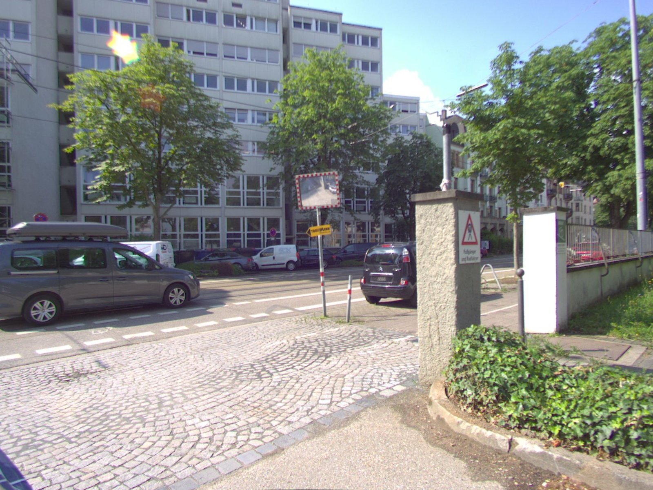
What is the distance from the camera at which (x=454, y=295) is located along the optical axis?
32.9 feet

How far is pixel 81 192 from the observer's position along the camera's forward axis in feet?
97.7

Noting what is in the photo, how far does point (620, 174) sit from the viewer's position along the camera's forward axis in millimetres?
25360

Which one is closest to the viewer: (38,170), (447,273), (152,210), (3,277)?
(3,277)

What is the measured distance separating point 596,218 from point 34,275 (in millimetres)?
9573

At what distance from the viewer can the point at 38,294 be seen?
24.7 feet

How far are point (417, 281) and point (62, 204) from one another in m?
30.5

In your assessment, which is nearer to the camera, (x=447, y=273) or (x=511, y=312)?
(x=511, y=312)

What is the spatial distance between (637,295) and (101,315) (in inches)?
412

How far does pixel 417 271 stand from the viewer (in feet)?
31.6

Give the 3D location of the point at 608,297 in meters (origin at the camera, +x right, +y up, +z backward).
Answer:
(3.86, -0.70, -5.79)

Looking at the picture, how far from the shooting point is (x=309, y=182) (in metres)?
34.4

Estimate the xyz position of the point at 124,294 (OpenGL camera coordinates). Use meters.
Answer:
(-4.41, -1.05, -8.69)

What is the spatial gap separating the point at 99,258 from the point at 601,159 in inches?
1091

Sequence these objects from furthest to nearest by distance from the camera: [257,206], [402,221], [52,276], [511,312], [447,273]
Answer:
[402,221] → [257,206] → [447,273] → [511,312] → [52,276]

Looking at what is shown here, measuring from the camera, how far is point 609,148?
27135 millimetres

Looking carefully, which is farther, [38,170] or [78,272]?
[38,170]

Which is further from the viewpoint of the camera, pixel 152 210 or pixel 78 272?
pixel 152 210

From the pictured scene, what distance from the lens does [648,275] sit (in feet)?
26.5

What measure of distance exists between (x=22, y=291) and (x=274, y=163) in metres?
30.1

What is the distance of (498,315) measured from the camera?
840 centimetres

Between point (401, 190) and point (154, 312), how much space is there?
102 ft

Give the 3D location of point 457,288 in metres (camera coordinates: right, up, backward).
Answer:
(3.18, -1.03, -10.11)
